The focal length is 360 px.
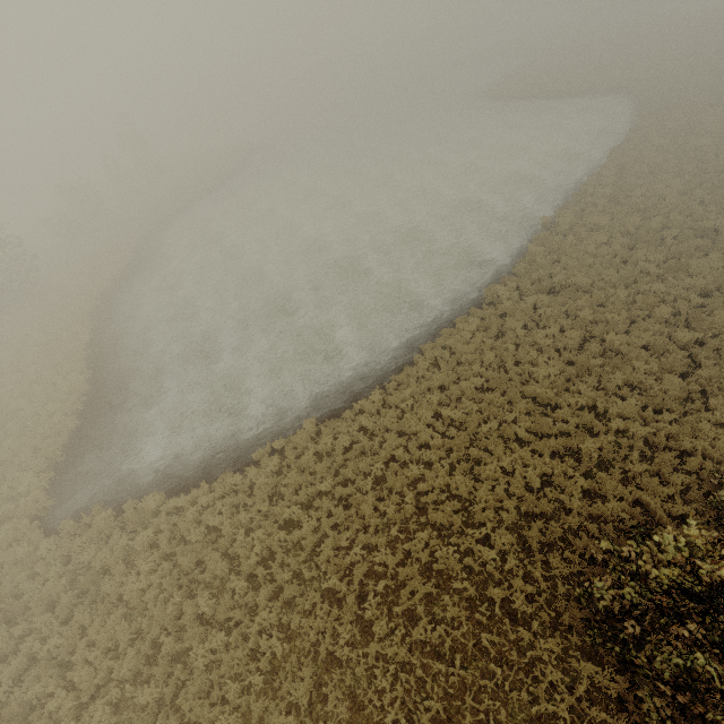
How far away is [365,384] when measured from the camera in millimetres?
15523

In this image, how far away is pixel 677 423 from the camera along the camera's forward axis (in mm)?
10789

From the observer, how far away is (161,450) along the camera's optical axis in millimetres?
15500

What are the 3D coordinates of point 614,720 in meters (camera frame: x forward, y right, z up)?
(7.13, 4.98, -7.05)

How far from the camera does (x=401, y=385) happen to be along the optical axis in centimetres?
1483

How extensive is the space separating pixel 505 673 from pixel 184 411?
15.2 meters

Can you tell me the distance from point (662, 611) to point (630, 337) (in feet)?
33.6

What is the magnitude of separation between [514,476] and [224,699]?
31.7 feet

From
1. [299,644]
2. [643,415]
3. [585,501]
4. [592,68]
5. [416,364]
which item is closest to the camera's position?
[299,644]

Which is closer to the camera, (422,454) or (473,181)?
(422,454)

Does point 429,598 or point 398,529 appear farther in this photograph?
point 398,529

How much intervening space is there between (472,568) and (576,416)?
6194 mm

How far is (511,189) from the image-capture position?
26375 mm

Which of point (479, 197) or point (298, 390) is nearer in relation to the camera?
point (298, 390)

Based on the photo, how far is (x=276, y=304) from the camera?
72.2 ft

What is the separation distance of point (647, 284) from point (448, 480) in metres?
12.7

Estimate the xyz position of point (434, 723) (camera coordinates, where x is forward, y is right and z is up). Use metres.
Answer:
(7.89, 1.59, -7.88)

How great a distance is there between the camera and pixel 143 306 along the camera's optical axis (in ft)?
83.4

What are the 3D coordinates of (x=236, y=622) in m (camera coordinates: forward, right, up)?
(10.10, -3.49, -7.28)

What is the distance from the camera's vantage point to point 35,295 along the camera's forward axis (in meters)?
30.5

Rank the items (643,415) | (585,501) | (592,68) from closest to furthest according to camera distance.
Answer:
(585,501), (643,415), (592,68)
